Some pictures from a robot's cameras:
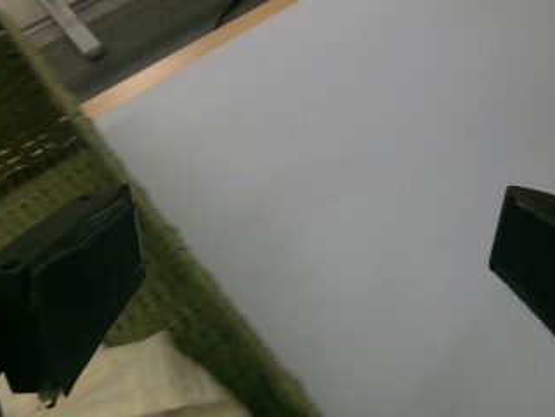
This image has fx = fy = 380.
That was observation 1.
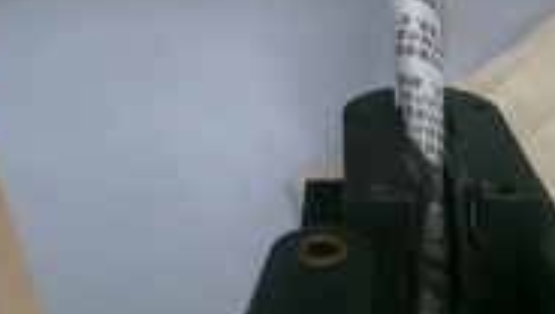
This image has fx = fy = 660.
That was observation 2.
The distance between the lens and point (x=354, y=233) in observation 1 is 11.1 inches.
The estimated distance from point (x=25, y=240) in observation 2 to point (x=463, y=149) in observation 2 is 3.5 inches.
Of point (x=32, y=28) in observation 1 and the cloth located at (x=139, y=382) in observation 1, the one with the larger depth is point (x=32, y=28) in observation 1.
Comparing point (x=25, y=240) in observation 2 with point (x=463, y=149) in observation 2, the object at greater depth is point (x=25, y=240) in observation 2.
